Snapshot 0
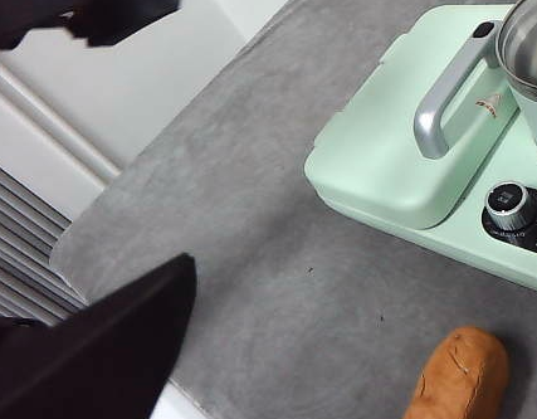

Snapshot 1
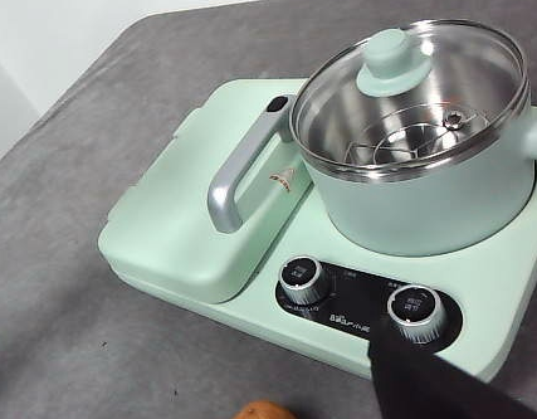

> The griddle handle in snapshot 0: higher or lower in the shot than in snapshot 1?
higher
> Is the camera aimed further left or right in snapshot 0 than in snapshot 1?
left
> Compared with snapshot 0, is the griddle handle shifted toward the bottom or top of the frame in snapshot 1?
bottom
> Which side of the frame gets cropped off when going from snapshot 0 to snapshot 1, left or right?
left
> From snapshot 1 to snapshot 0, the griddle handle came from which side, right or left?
left
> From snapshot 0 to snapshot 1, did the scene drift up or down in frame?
down
